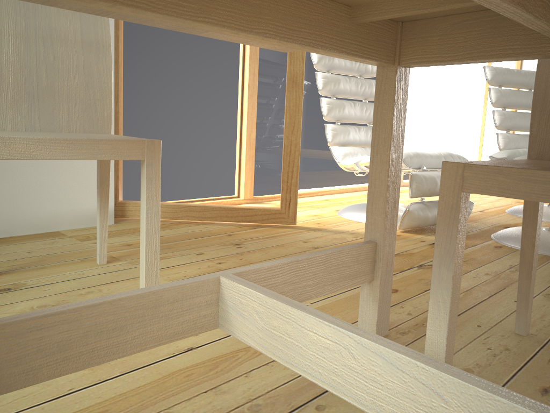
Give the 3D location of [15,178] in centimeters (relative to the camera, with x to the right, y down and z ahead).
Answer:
(-103, -5, 190)

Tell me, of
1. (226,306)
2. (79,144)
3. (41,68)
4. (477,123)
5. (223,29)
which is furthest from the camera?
(477,123)

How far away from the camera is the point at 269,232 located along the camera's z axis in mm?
2209

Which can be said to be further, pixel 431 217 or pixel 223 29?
pixel 431 217

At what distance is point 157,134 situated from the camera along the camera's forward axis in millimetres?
2276

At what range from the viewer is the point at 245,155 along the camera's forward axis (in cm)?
230

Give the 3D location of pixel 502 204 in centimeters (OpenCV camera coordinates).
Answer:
(169, 9, 353)

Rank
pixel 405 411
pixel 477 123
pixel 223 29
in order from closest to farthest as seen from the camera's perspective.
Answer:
pixel 405 411, pixel 223 29, pixel 477 123

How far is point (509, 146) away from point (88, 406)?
3037 mm

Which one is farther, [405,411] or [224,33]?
[224,33]

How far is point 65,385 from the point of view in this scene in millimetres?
869

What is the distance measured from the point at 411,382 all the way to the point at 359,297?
879 millimetres

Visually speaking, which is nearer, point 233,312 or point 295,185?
point 233,312

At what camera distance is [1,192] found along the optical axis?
1.87 m

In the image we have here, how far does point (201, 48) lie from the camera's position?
87.6 inches

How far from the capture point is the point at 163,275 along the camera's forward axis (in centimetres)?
152

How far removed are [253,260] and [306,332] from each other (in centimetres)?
109

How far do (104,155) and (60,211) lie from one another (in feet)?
3.50

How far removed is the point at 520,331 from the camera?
1.19m

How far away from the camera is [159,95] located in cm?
225

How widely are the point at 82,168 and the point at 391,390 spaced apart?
185 centimetres

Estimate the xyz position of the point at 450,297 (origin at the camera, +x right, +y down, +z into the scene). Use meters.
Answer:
(0.31, 0.19, 0.85)

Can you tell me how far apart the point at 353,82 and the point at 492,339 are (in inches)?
80.2
